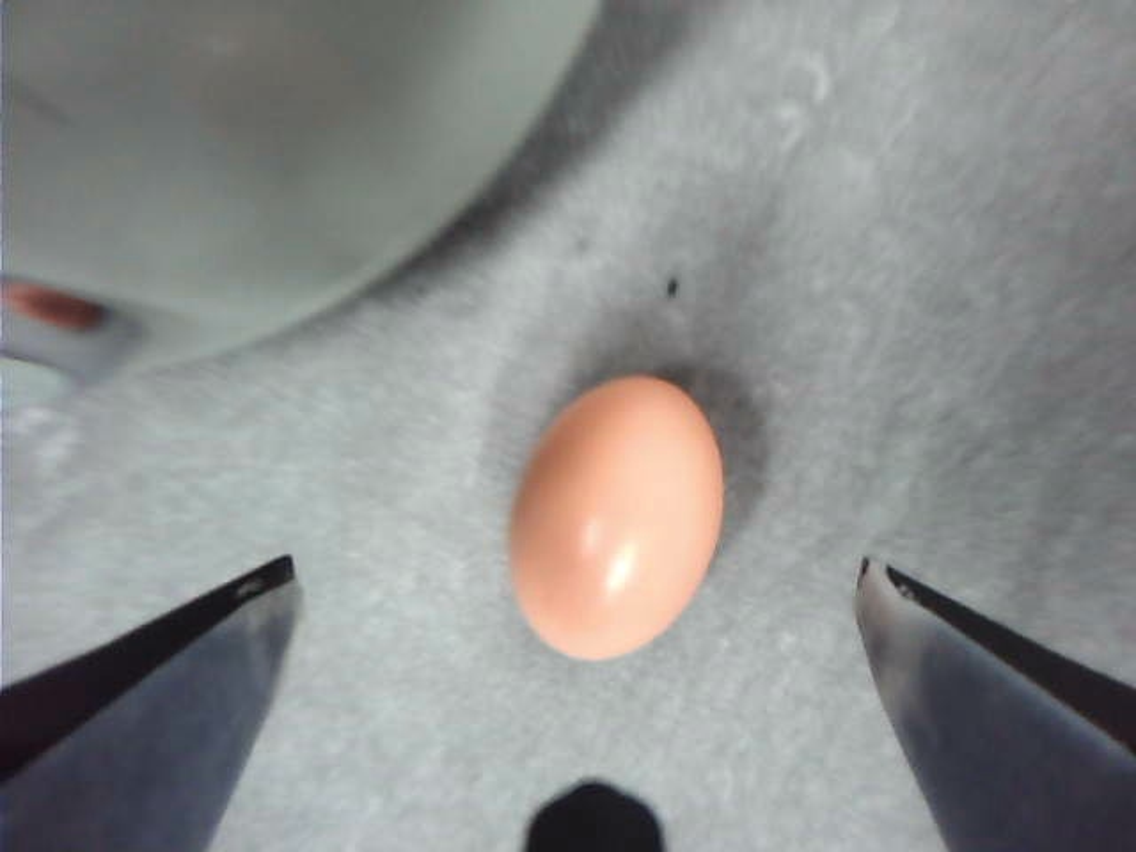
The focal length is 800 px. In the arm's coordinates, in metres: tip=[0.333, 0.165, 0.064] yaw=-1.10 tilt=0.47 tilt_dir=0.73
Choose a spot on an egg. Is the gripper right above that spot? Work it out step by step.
Egg: pixel (620, 512)
Spot straight below the gripper: (597, 564)
Offset right in the image ≈ 0.005 m
Offset up in the image ≈ 0.011 m
Image right, in the arm's axes = (cos(yaw), sin(yaw)) = (cos(-1.10), sin(-1.10)) = (0.454, -0.891)
Image up, in the arm's axes = (-sin(yaw), cos(yaw)) = (0.891, 0.454)
Move = offset right · image right + offset up · image up = 0.005 · (0.454, -0.891) + 0.011 · (0.891, 0.454) = (0.012, 0.001) m
Target = tip + move = (0.333, 0.165) + (0.012, 0.001) = (0.345, 0.166) m
Length of the move = √(0.012² + 0.001²) = 0.012 m
Lined up (within 0.02 m)? 0.012 < 0.02, so yes
